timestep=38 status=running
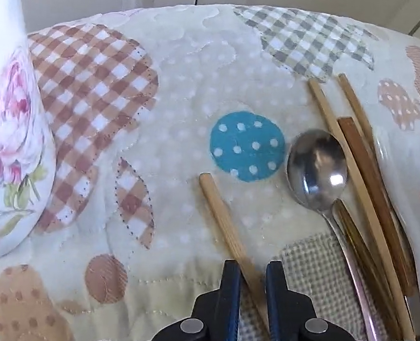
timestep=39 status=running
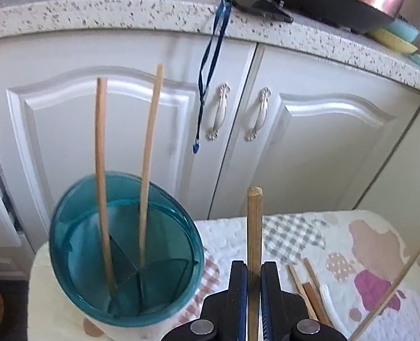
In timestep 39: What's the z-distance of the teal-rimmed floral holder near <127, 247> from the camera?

Approx. 26.1 cm

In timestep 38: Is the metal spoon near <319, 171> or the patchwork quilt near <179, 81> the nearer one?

The metal spoon

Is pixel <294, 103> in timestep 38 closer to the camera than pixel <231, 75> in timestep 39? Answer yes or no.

Yes

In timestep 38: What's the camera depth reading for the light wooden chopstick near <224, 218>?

Approx. 13.5 cm

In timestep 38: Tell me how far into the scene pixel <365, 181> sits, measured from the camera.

Approx. 15.1 cm

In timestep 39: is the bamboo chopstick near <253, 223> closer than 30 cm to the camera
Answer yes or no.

Yes

